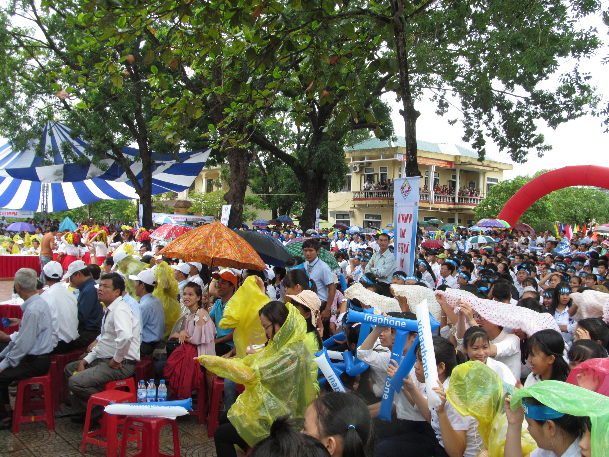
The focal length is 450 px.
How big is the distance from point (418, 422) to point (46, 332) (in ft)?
10.5

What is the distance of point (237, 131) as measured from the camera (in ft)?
20.0

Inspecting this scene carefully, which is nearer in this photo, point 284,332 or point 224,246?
point 284,332

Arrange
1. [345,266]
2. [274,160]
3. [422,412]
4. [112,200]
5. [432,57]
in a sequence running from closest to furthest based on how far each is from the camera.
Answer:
[422,412] → [432,57] → [345,266] → [274,160] → [112,200]

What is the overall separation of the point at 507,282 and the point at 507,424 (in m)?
3.74

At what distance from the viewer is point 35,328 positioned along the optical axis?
12.7 feet

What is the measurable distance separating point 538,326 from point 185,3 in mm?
3569

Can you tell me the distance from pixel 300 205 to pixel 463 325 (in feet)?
92.1

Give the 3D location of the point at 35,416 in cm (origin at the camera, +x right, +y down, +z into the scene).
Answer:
(-231, 161, 384)

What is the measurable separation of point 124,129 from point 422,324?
573 inches

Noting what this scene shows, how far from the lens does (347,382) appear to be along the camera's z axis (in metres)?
3.74

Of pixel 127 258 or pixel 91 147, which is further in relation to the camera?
pixel 91 147

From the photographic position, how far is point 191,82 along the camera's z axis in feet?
43.4

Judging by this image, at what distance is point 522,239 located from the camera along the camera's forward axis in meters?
17.5

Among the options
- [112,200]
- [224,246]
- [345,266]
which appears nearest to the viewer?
[224,246]

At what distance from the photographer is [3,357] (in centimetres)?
395

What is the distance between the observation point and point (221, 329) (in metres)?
4.52

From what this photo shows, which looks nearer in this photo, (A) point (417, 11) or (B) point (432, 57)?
(A) point (417, 11)

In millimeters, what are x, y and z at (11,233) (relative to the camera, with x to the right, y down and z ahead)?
(-13240, 219, 20156)

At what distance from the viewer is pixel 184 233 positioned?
5969 millimetres

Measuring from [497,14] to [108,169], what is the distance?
50.7ft

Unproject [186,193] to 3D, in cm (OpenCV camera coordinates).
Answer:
(-1222, -365, 4641)

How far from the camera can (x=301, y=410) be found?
9.00 ft
